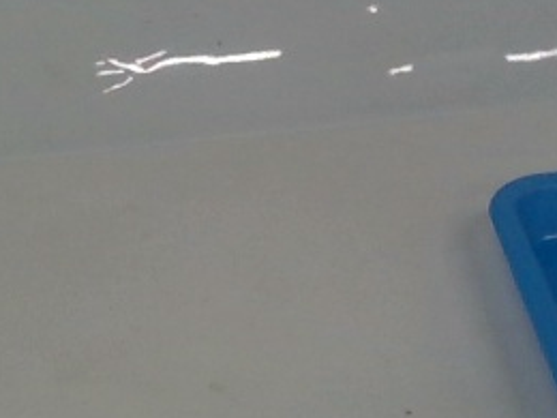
ok so the point at [472, 52] and the point at [88, 296], which one is further away from the camera in this shot
Use a full sentence. -> In terms of distance to the camera, between the point at [472, 52] and the point at [88, 296] the larger belongs to the point at [472, 52].
How much distance separates the camera from the point at [275, 86] (cm)? Use a full sentence. -> The picture puts the point at [275, 86] at a depth of 65.0 centimetres.
Would the point at [375, 314] be farther from the viewpoint than the point at [131, 148]? Return a boolean. -> false
What depth would a depth sensor at the camera report for the point at [380, 63] (cm)? Use a full sentence. -> The camera sees the point at [380, 63] at a depth of 64.5 centimetres.
I'd like the distance from the camera to the point at [71, 86]. Report lengths in cm. Use a full sentence. -> The distance from the camera to the point at [71, 86] is 65.4 centimetres.
how far the point at [275, 86] from the point at [472, 52]
Report lengths in cm. Use a full sentence. -> From the point at [275, 86] to the point at [472, 52] it is 14.9 centimetres.
